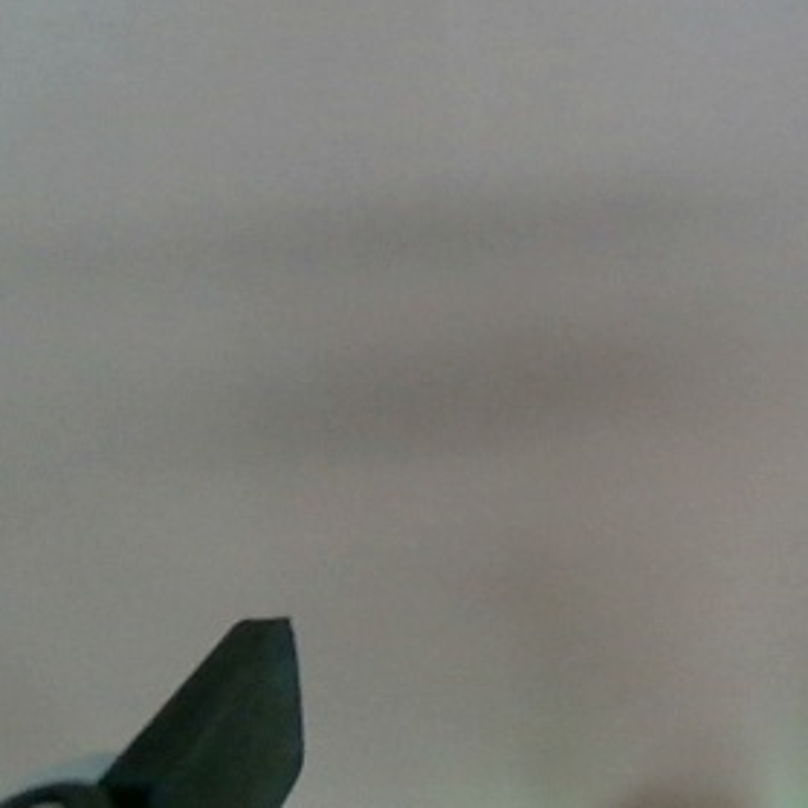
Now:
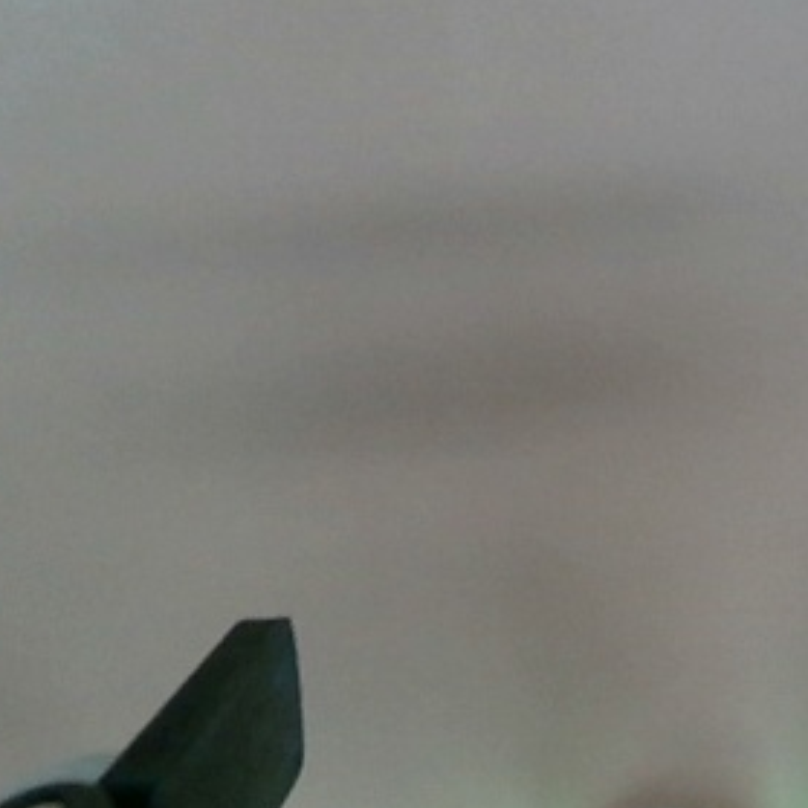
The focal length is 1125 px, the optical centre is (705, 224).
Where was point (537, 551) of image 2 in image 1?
[535, 556]
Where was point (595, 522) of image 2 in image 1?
[592, 526]
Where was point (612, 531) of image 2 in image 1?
[610, 535]
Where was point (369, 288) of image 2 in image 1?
[365, 293]
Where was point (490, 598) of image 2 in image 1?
[489, 602]
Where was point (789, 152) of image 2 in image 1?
[783, 155]
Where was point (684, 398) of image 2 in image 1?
[681, 401]
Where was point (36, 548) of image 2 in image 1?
[34, 556]
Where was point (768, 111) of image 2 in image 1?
[763, 114]
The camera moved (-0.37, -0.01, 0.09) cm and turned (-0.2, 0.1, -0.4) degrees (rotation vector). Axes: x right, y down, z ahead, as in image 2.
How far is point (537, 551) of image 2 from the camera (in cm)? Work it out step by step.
Match in image 1: (535, 556)
Lens distortion: small
Without the rotation = (535, 556) rotated by (0.2, -0.1, 0.4) degrees = (531, 551)
Disparity in x = 531 - 537 = -6 px, too small to triangulate
Estimated depth ≈ 68.9 cm
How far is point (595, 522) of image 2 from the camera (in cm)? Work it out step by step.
Match in image 1: (592, 526)
Lens distortion: small
Without the rotation = (592, 526) rotated by (0.2, -0.1, 0.4) degrees = (588, 521)
Disparity in x = 588 - 595 = -7 px, too small to triangulate
Estimated depth ≈ 68.4 cm
